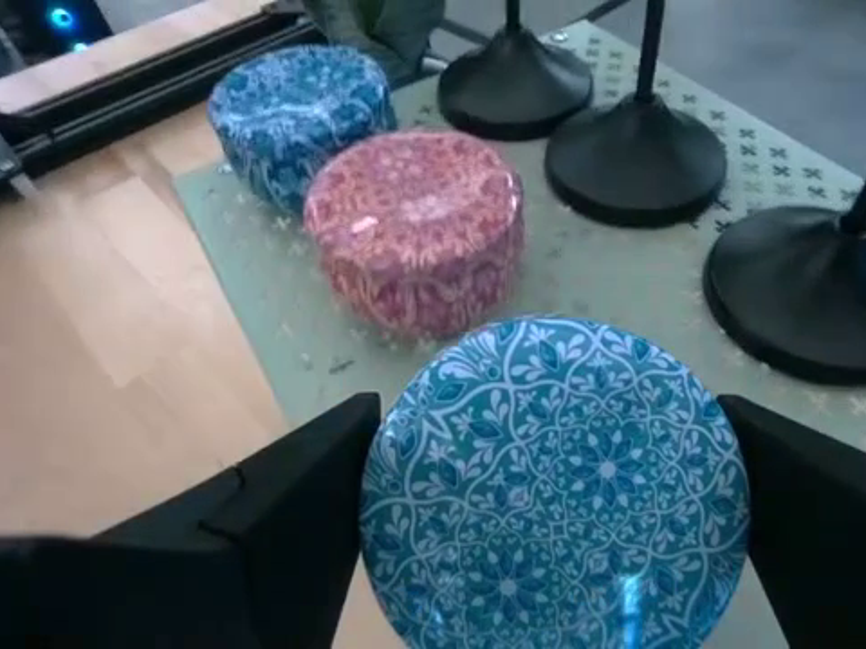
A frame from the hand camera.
- Hand cam up/down from the gripper's centerline for the dark blue tin at column 300, row 110: up
- TCP lateral offset to the pink tin at column 421, row 215 (centimetres): 3.1 left
- the dark blue tin at column 300, row 110 side relative to gripper (left/right): left
